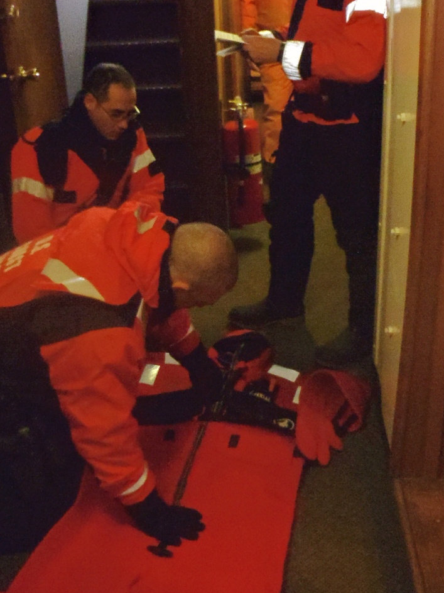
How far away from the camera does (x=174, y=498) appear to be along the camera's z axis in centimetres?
164

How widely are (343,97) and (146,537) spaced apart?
4.61 ft

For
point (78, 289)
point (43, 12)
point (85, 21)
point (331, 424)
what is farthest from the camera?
point (85, 21)

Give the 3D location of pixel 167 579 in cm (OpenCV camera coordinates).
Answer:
(-12, 61, 140)

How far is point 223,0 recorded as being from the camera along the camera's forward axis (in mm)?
4059

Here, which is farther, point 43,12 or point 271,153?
point 271,153

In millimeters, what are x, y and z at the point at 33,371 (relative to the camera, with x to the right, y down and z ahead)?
(-438, 175, 1494)

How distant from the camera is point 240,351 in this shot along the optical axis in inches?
83.1

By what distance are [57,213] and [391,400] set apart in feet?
4.36

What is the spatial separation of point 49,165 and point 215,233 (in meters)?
1.00

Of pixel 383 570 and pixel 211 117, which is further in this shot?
pixel 211 117

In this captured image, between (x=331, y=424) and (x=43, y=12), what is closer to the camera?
(x=331, y=424)

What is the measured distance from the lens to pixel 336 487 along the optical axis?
69.6 inches

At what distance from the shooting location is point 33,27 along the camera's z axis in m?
2.78

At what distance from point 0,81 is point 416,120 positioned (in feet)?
6.21

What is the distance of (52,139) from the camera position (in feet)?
7.25

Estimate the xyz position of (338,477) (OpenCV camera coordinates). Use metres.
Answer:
(0.32, 0.50, 1.80)

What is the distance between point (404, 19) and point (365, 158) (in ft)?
1.91

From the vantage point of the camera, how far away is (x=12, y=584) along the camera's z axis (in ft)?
4.57

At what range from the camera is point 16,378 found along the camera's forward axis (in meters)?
1.51

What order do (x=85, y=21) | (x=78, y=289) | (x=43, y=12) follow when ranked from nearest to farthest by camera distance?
(x=78, y=289)
(x=43, y=12)
(x=85, y=21)

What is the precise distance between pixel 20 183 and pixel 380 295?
4.18ft

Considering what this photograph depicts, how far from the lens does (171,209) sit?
3.46m
